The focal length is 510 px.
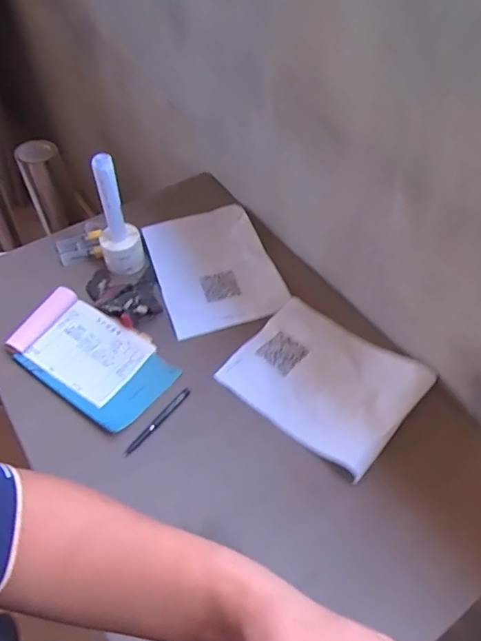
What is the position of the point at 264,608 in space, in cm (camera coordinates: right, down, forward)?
(1.3, 15.9, 28.2)

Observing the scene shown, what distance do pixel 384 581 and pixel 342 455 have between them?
0.184 meters

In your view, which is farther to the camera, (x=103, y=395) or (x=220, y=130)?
(x=220, y=130)

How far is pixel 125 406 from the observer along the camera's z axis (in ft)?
2.447

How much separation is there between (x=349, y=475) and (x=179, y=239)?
51.6cm

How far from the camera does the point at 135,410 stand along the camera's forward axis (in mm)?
742

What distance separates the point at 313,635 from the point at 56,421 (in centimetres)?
57.2

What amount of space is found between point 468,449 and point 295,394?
25.5cm

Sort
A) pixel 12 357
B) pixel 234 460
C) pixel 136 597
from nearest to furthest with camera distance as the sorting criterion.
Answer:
pixel 136 597, pixel 234 460, pixel 12 357

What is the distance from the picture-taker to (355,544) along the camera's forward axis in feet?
2.321

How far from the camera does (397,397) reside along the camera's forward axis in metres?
0.728

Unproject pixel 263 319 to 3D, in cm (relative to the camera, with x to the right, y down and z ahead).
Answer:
(3.9, -0.2, 85.3)

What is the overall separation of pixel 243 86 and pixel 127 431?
827 millimetres

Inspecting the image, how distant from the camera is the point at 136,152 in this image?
1243mm

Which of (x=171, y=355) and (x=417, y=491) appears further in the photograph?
(x=171, y=355)

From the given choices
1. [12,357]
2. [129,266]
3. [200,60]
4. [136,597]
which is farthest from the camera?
[200,60]

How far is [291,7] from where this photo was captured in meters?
1.090

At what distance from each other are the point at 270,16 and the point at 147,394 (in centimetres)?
82.9

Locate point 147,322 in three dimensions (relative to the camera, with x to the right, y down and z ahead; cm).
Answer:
(-15.2, 0.3, 83.8)

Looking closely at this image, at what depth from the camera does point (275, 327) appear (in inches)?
33.21

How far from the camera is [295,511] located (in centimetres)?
70.5

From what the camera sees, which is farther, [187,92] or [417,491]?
[187,92]

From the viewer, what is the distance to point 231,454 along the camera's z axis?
28.09 inches
